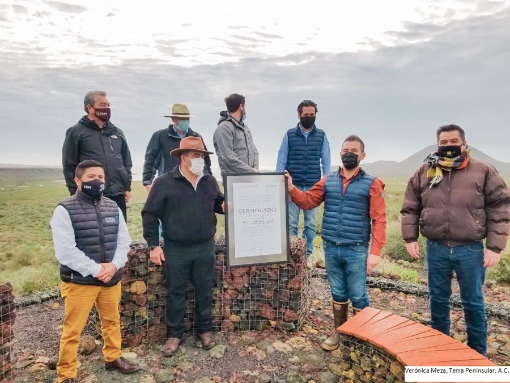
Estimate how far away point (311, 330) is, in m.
5.73
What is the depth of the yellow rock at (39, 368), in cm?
465.2
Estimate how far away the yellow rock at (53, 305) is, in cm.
682.4
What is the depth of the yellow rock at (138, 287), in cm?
512.5
